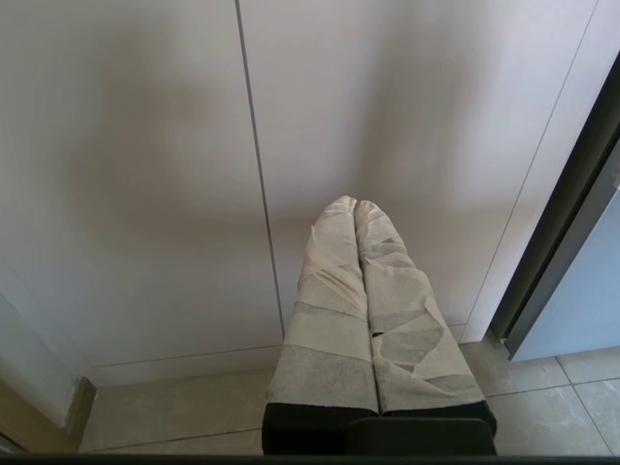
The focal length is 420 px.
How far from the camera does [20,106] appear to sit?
1.643 feet

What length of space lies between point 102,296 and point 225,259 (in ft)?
0.745

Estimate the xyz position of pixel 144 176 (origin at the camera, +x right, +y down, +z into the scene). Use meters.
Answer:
(-0.232, -0.079, 0.596)

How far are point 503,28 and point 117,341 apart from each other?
0.846m

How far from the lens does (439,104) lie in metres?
0.591

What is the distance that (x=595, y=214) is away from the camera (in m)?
0.706

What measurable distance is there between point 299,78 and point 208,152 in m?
0.160

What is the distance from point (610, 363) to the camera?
1069 millimetres

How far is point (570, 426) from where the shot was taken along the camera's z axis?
962 millimetres

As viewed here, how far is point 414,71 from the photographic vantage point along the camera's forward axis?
0.550 meters

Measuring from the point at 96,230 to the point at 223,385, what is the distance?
525 millimetres

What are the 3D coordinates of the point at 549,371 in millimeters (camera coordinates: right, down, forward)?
(597, 347, 1055)

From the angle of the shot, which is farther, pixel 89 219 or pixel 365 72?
pixel 89 219

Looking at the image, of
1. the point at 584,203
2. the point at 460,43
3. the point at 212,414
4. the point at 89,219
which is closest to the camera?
the point at 460,43

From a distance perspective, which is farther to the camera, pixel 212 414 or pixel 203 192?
pixel 212 414

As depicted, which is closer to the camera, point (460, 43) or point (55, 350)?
point (460, 43)

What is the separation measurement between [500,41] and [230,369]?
850 mm

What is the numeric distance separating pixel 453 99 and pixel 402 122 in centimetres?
7.5

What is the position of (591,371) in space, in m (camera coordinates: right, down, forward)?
(0.703, 0.347, 1.055)

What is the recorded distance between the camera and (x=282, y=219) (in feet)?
2.283

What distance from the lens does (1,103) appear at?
49.5cm

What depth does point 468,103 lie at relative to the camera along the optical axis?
1.959ft

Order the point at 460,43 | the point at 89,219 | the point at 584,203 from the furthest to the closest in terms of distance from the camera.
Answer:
the point at 584,203 > the point at 89,219 > the point at 460,43
